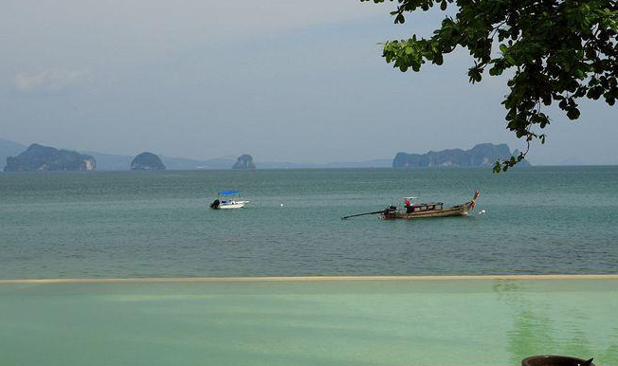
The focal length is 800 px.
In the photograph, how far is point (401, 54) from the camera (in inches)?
183

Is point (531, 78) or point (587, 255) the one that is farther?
point (587, 255)

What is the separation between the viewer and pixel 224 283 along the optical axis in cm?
1069

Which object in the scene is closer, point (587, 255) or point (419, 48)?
point (419, 48)

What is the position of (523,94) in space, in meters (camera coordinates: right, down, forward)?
(1.32, -0.54, 4.89)

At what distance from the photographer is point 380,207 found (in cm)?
6626

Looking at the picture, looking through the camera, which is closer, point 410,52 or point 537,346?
point 410,52

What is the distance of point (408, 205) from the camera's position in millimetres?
45459

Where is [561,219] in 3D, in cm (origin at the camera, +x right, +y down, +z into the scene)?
(1529, 220, 4846)

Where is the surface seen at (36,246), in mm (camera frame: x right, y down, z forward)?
(-12314, 2836, 36618)

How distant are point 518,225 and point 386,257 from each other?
17.0 m

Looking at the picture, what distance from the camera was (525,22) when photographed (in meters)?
4.37

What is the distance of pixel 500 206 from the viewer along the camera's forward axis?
62.9m

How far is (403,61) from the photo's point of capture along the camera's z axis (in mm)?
4658

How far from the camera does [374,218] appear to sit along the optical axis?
50.5m

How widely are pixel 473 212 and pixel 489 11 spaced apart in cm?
5108

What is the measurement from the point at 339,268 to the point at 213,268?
4610mm

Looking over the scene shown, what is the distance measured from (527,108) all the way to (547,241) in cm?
3272

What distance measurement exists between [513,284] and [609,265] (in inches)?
751

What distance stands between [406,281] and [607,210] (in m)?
50.1

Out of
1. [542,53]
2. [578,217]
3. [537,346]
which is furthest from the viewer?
[578,217]

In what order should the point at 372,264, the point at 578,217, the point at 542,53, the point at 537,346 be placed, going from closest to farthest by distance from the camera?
the point at 542,53 → the point at 537,346 → the point at 372,264 → the point at 578,217

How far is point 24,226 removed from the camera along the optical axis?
1902 inches
